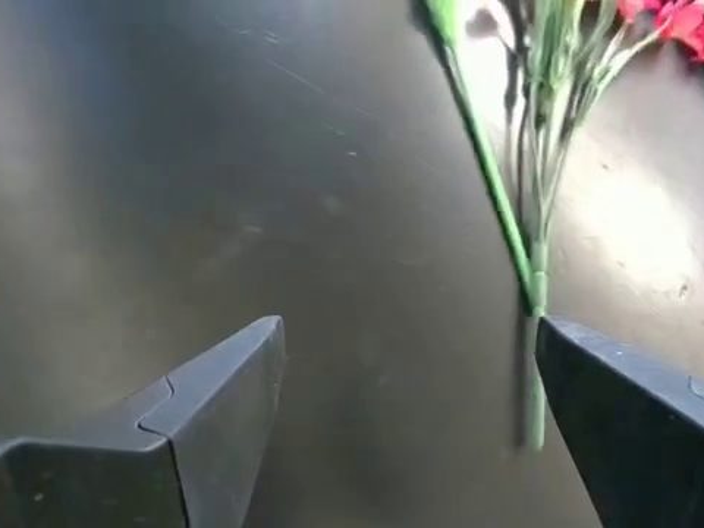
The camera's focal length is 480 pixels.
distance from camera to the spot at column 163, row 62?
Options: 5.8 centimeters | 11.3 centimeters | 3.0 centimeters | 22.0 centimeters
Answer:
22.0 centimeters
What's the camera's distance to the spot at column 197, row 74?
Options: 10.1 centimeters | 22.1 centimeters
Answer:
22.1 centimeters
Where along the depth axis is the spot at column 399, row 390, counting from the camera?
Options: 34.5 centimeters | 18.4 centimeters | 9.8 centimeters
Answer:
18.4 centimeters
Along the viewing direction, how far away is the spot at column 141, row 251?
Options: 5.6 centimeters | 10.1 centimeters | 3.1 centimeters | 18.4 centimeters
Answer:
18.4 centimeters
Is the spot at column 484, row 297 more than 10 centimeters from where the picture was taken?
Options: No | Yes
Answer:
Yes
